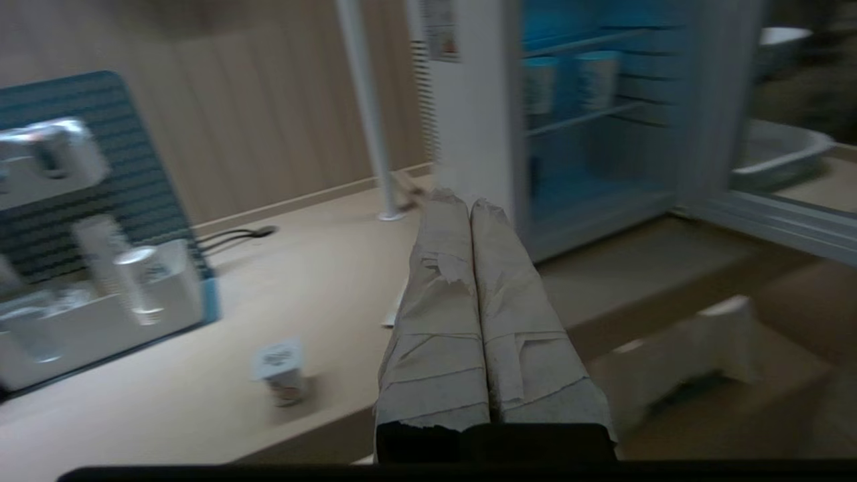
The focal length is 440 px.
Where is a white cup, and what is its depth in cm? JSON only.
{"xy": [596, 62], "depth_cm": 72.7}
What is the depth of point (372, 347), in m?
0.624
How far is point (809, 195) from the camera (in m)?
0.813
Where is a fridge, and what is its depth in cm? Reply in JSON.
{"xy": [590, 165], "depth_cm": 93.3}
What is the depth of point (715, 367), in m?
1.008
